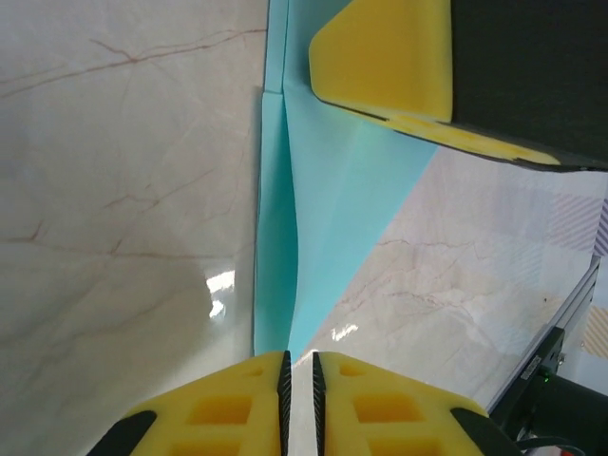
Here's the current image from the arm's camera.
closer one? the spot at pixel <260, 406> / the paper at <323, 218>
Answer:
spot at pixel <260, 406>
How far away does the spot at pixel <38, 265> sit from the point where this was shot? (Unit: cm)
Answer:
7.0
Camera-to-spot at pixel <213, 331> range? (Unit: cm)
Answer:
10.1
